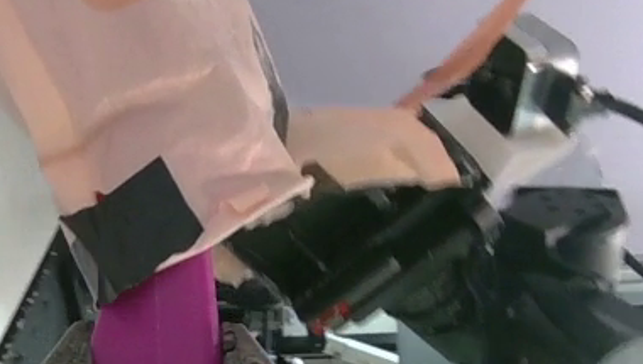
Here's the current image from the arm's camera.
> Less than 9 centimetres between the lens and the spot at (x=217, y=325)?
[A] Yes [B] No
B
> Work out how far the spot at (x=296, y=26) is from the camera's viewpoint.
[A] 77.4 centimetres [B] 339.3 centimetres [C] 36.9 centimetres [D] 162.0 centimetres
A
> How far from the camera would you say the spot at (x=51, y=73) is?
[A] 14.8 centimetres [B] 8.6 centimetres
A
